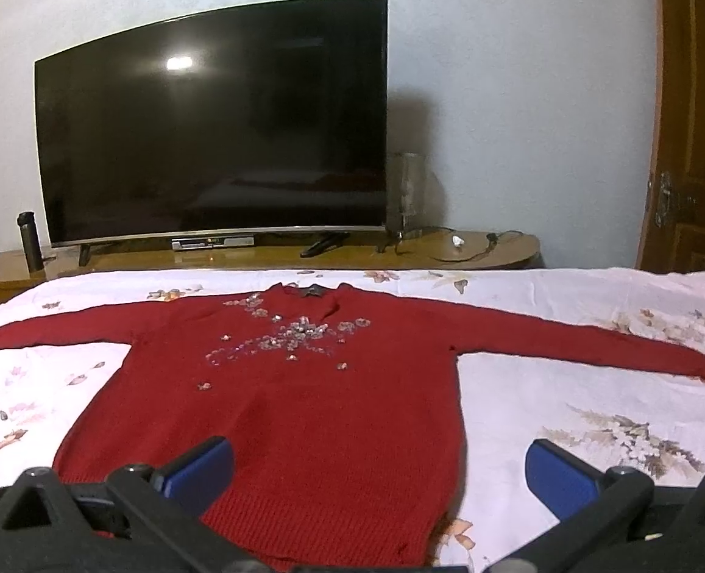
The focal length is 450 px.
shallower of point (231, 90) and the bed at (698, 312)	bed at (698, 312)
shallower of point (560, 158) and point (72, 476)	point (72, 476)
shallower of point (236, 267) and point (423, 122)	point (236, 267)
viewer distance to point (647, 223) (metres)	1.36
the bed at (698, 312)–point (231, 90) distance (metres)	1.29
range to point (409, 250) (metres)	1.33
